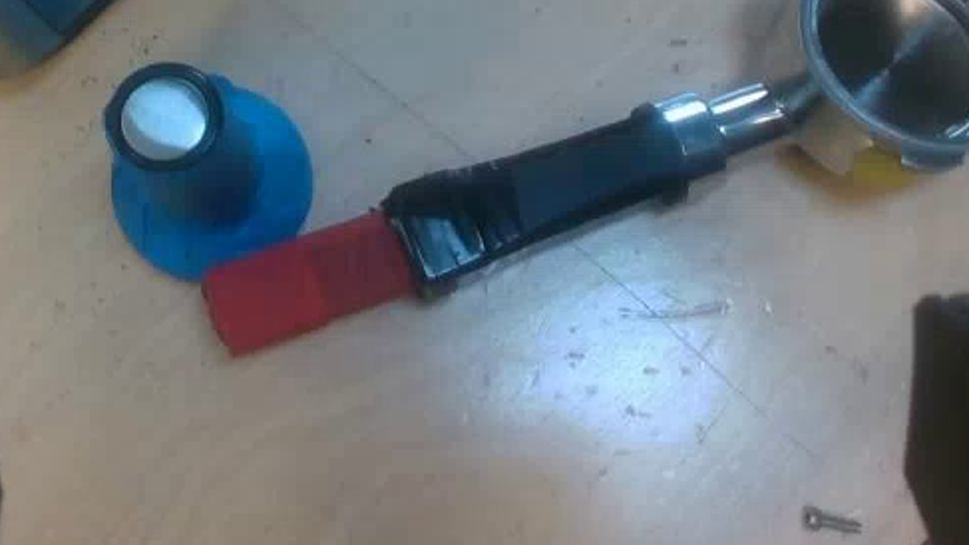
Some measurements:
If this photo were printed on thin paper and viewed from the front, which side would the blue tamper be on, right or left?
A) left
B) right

A) left

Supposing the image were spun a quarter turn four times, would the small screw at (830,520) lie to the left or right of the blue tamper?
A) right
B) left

A) right

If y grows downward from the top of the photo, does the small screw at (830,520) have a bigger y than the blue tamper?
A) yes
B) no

A) yes

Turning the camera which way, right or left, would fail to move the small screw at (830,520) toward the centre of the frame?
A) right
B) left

B) left

